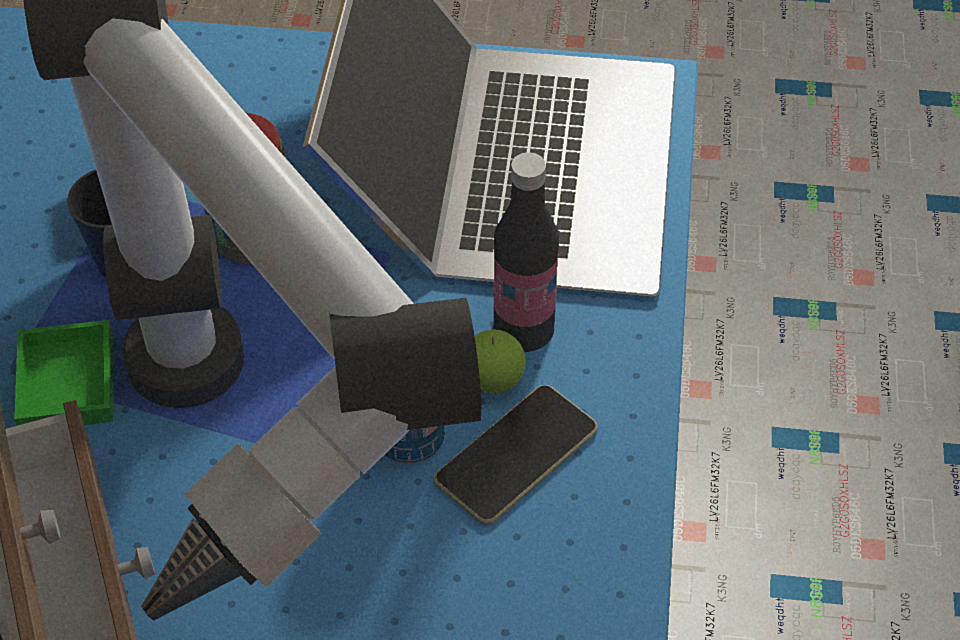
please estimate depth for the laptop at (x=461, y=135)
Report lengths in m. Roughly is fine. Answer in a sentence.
The laptop at (x=461, y=135) lies at roughly 1.8 m from the camera.

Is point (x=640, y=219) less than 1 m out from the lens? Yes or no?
No

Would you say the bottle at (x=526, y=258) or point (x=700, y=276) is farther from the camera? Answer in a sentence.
Between point (x=700, y=276) and the bottle at (x=526, y=258), the one that lies farther from the camera is point (x=700, y=276).

